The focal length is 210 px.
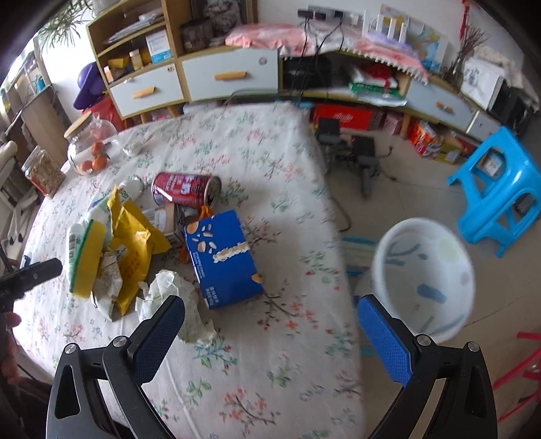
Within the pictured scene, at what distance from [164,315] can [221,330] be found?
0.127 meters

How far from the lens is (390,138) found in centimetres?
85.8

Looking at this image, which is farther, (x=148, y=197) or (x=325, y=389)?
(x=148, y=197)

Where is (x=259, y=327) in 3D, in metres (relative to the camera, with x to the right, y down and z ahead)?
(-0.012, 0.091, 0.198)

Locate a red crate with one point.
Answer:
(342, 117)

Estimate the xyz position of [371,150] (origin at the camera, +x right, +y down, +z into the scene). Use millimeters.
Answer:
(348, -305, 625)

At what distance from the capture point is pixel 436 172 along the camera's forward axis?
755 mm

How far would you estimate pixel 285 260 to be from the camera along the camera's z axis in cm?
23.2

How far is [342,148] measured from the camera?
2.321ft

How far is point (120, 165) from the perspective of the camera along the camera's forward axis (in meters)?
0.330

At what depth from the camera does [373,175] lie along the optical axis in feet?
2.388

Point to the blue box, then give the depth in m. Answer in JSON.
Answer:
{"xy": [225, 258], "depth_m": 0.200}

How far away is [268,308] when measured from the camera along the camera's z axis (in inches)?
8.15

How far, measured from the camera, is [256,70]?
0.591 metres

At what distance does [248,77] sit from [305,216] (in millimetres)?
695

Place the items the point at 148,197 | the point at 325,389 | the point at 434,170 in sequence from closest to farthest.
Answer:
the point at 325,389, the point at 148,197, the point at 434,170

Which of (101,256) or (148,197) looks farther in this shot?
(148,197)

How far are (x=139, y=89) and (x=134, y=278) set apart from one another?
0.897 m

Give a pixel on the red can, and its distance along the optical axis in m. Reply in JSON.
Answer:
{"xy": [181, 191], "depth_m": 0.229}

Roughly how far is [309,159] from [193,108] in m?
0.749
